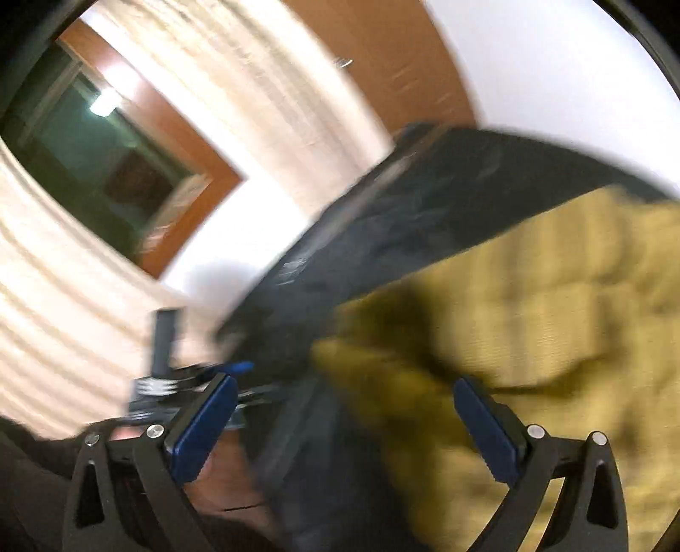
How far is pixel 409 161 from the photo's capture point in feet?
1.570

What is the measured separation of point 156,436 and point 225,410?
0.037 m

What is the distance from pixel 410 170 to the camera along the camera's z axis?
46.1 centimetres

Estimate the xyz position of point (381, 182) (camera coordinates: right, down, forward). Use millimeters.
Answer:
(75, -230, 490)

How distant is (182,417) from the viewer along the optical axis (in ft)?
0.233

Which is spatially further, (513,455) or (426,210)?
(426,210)

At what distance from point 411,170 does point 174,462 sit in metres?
0.536

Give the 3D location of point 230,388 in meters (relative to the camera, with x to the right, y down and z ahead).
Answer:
(-0.048, 0.039, 0.099)

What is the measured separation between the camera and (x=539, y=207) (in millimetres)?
260

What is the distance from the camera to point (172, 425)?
6.6 cm

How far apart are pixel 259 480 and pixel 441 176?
1.843 ft

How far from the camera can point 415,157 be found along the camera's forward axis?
1.558 feet

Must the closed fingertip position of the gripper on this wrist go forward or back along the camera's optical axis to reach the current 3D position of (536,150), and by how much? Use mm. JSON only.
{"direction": "forward", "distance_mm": 174}

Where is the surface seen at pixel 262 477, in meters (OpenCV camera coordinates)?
(-0.114, 0.253, 0.291)

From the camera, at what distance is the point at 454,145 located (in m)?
0.424

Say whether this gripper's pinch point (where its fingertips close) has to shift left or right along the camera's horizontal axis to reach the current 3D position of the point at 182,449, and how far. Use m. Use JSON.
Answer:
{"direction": "left", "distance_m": 0.051}

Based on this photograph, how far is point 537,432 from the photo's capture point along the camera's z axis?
0.201 ft

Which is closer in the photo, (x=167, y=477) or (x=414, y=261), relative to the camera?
(x=167, y=477)

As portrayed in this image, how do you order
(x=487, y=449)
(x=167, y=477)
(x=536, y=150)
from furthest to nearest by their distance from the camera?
(x=536, y=150) > (x=487, y=449) > (x=167, y=477)

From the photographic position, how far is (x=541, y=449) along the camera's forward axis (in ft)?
0.174

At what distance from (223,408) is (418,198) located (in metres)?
0.416

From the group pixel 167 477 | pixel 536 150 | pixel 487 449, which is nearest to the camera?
pixel 167 477

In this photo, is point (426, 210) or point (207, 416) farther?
point (426, 210)

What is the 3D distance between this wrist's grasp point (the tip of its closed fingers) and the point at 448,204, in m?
0.332

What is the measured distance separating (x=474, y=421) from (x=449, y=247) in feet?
0.920

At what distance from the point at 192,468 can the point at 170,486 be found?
2.4 cm

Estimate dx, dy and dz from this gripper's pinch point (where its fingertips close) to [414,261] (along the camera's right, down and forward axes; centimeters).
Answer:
(9.5, -8.5, 21.9)
